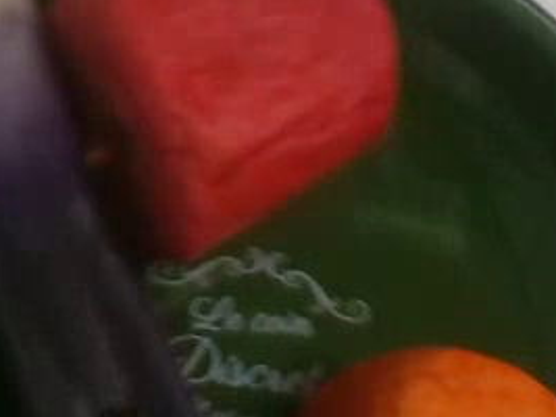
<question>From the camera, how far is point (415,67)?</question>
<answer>312 mm</answer>
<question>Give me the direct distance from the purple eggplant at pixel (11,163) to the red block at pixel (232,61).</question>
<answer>49 mm</answer>
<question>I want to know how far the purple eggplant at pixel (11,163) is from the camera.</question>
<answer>249 mm</answer>
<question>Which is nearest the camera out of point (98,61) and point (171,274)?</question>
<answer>point (98,61)</answer>
